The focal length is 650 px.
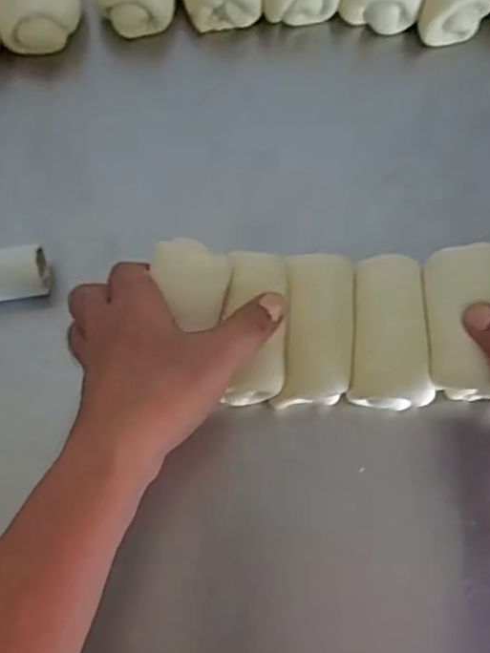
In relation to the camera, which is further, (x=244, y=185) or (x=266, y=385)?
(x=244, y=185)

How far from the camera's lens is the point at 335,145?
484mm

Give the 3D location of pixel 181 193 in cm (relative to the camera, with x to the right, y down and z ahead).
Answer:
(-4.4, -8.8, 47.0)

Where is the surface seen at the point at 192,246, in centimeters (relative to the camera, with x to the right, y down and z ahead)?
(-3.1, -4.4, 39.2)

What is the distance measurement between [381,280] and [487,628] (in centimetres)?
22.9

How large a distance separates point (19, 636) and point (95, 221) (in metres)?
0.294

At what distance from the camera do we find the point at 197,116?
1.600 ft

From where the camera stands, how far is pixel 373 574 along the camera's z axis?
0.410m

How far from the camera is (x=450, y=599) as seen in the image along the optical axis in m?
0.404

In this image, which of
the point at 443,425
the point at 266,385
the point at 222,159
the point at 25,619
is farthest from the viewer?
the point at 222,159

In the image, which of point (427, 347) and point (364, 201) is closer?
point (427, 347)

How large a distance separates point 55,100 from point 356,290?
255mm

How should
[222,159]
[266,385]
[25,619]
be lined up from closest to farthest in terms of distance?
1. [25,619]
2. [266,385]
3. [222,159]

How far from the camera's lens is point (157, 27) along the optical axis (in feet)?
1.584

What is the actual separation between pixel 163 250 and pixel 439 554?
0.259 meters

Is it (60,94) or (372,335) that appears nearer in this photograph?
(372,335)

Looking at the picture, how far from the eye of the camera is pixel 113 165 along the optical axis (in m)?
0.477

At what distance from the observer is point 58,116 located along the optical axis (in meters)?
0.487

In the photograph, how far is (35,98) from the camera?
1.605ft

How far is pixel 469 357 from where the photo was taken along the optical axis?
392mm

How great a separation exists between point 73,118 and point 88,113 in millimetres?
11

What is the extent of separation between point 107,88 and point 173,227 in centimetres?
11.5

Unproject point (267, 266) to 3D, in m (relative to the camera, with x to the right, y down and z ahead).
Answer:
(0.013, -0.033, 0.401)
